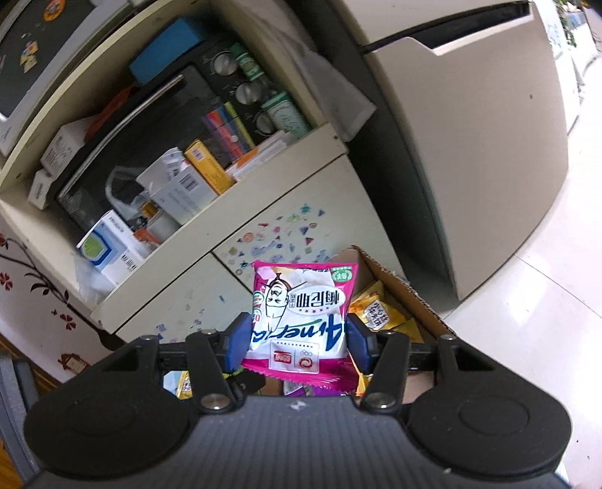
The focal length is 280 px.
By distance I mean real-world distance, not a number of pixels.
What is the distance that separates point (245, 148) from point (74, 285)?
16.05 inches

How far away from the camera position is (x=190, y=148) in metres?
0.382

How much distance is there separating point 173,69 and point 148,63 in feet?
0.191

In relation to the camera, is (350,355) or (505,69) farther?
(505,69)

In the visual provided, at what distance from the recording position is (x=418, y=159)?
37.1cm

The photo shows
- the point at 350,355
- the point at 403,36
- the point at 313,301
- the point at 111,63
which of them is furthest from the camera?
the point at 111,63

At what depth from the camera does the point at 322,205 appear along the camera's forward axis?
454 millimetres

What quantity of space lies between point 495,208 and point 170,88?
0.627 meters

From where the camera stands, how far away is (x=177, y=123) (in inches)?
16.22

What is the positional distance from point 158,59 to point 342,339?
1.637 ft

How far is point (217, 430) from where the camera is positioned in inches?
1.80

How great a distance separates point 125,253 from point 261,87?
0.359 m

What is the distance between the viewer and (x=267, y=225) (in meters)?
0.441

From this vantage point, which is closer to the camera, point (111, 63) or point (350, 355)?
point (350, 355)

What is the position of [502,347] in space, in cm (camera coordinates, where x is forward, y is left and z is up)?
(44.2, -42.6, -20.0)

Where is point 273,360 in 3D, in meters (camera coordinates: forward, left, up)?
(0.131, 0.012, -0.054)

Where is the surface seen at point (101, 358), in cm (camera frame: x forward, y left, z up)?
(99.2, 91.2, -49.5)

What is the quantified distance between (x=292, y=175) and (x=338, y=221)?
0.117 m

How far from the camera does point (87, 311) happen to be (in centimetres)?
89.0

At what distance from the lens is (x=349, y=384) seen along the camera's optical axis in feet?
0.405

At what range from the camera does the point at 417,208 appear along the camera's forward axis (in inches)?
19.61

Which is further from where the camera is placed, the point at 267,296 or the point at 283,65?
the point at 283,65

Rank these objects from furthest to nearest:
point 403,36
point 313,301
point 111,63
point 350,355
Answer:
point 111,63
point 403,36
point 313,301
point 350,355
